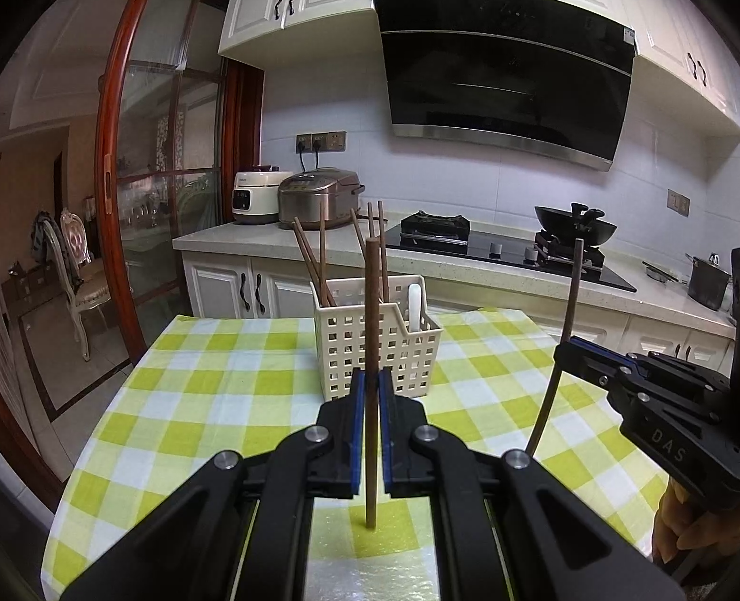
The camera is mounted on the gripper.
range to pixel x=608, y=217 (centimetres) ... 92.5
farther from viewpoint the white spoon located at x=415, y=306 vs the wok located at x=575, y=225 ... wok
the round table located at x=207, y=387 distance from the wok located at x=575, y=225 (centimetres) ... 95.6
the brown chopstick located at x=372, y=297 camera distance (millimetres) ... 116
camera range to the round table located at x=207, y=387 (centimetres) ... 37.0
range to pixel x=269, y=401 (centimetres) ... 36.1
